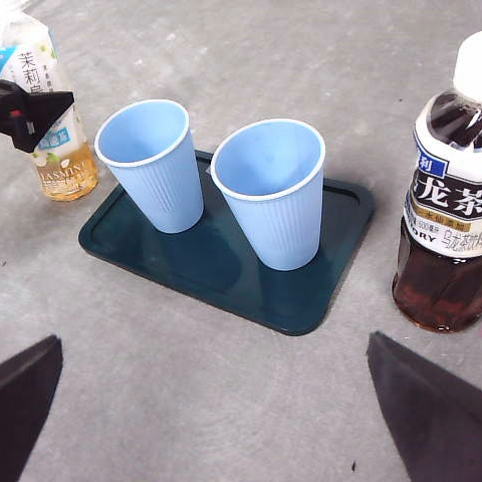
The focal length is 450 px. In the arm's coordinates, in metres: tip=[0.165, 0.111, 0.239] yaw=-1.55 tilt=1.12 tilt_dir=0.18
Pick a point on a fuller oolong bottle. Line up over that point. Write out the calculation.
Fuller oolong bottle: at (458, 192)
Spot straight below the gripper: below the image
Error right in the image: about 0.101 m
Error up in the image: about 0.106 m
Image right, in the arm's axes = (cos(yaw), sin(yaw)) = (cos(-1.55), sin(-1.55)) = (0.021, -1.000)
Image up, in the arm's axes = (-sin(yaw), cos(yaw)) = (1.000, 0.021)
Move = error right * image right + error up * image up = 0.101 * (0.021, -1.000) + 0.106 * (1.000, 0.021) = (0.108, -0.099) m
Target = tip + move = (0.165, 0.111) + (0.108, -0.099) = (0.273, 0.012) m
Length of the move = sqrt(0.108^2 + (-0.099)^2) = 0.147 m
Lined up already (within 0.02 m)? 0.147 >= 0.02, so no
